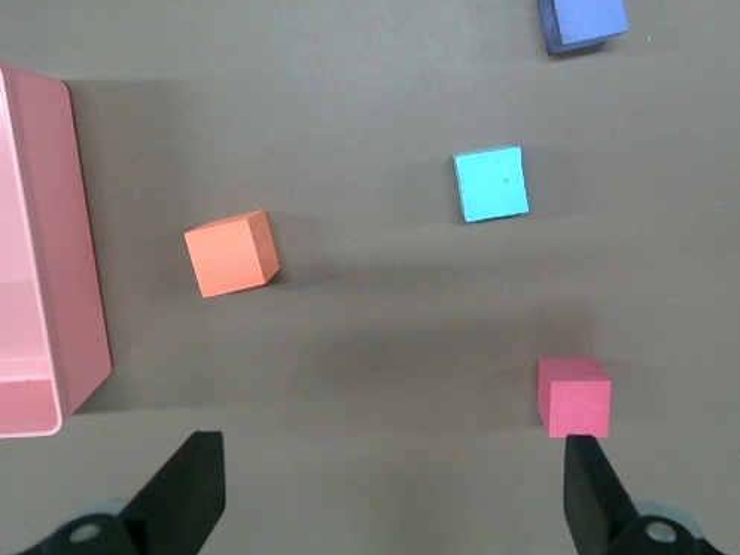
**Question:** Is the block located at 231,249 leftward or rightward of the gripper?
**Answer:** left

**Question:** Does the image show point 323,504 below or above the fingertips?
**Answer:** below

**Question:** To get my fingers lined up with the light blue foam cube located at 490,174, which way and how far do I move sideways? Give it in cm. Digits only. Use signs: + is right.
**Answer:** 6.0

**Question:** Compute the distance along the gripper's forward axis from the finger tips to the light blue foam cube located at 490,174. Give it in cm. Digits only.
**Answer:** 35.7

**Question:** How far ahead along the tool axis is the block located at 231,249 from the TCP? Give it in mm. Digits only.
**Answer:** 359

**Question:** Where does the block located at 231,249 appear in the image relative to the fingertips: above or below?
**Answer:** above

